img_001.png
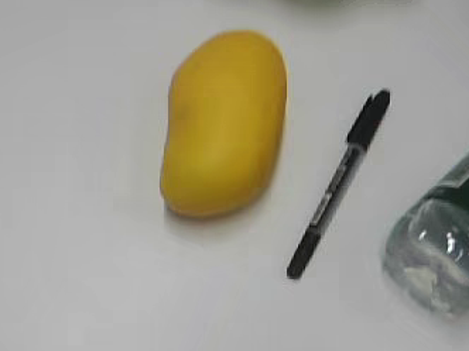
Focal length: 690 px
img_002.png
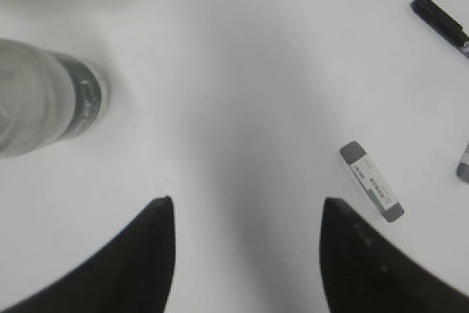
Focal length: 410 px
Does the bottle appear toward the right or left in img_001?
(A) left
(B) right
(B) right
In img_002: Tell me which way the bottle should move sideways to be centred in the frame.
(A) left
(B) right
(B) right
